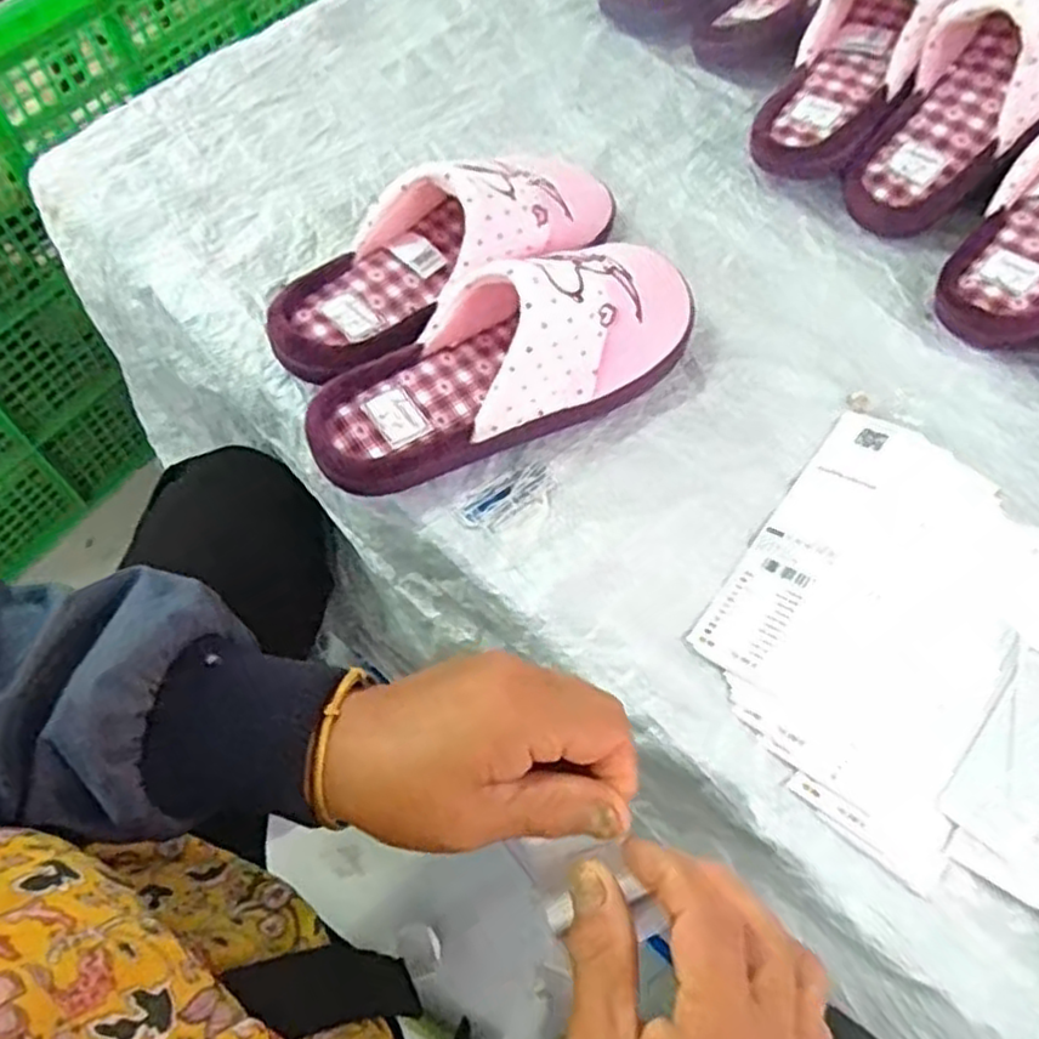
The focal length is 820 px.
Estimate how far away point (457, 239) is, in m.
0.464
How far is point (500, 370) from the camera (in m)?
0.418
